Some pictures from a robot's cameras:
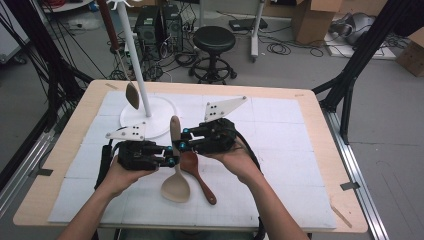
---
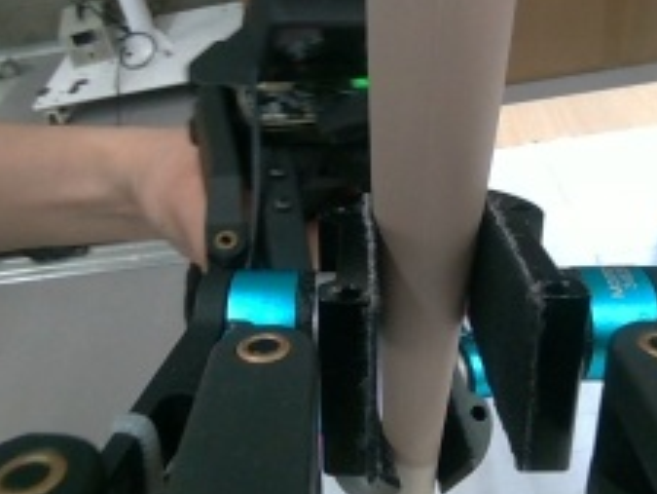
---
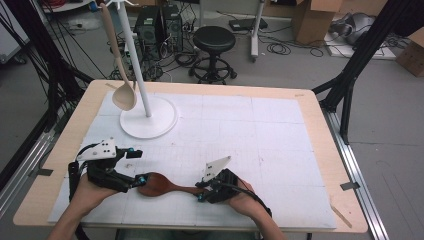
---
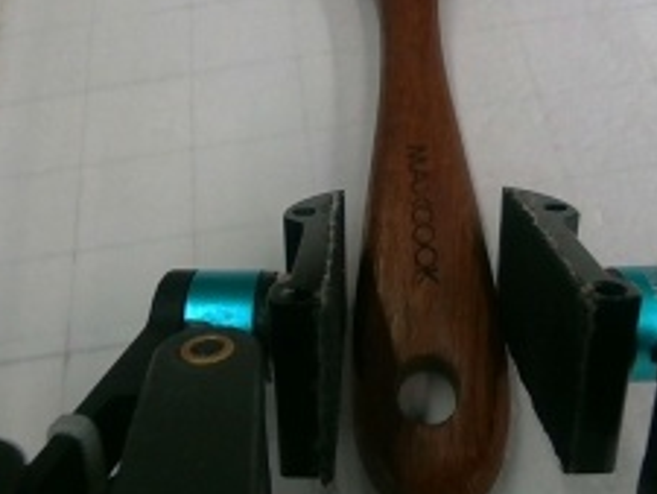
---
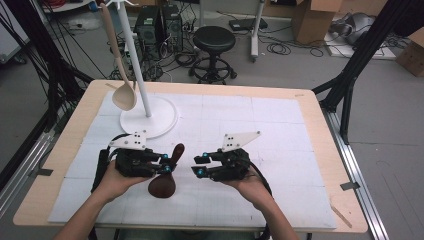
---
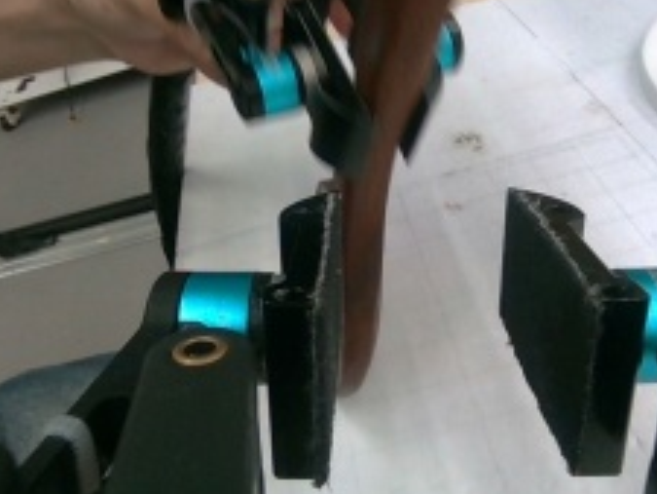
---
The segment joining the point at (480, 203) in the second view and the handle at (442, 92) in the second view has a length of 2.0cm.
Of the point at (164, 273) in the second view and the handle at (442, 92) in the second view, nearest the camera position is the handle at (442, 92) in the second view.
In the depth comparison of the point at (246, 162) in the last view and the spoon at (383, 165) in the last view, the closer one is the spoon at (383, 165) in the last view.
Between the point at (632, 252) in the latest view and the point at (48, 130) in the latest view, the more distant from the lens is the point at (48, 130) in the latest view.
